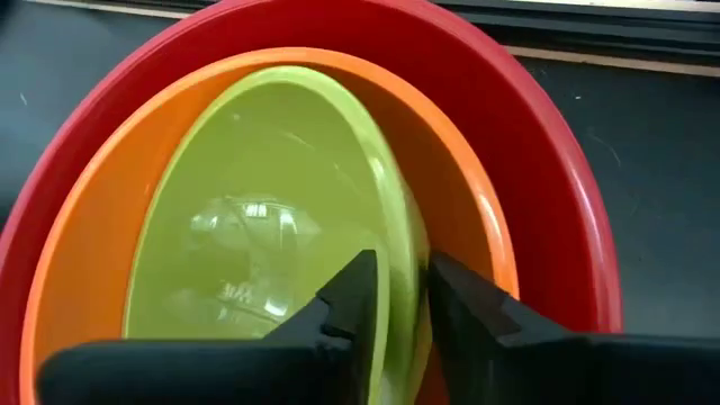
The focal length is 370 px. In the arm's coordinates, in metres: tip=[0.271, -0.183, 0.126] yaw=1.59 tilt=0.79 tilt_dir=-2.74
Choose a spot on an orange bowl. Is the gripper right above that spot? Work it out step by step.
Orange bowl: at (91, 259)
Spot straight below the gripper: (453, 303)
Gap right in the picture: about -0.161 m
Gap up in the picture: about 0.016 m
Picture right, in the arm's axes = (cos(yaw), sin(yaw)) = (cos(1.59), sin(1.59)) = (-0.019, 1.000)
Picture up, in the arm's axes = (-sin(yaw), cos(yaw)) = (-1.000, -0.019)
Move = gap right * picture right + gap up * picture up = -0.161 * (-0.019, 1.000) + 0.016 * (-1.000, -0.019) = (-0.013, -0.161) m
New position = tip + move = (0.271, -0.183) + (-0.013, -0.161) = (0.258, -0.344) m
Length of the move = sqrt((-0.013)^2 + (-0.161)^2) = 0.162 m
Lined up (within 0.02 m)? 0.162 >= 0.02, so no
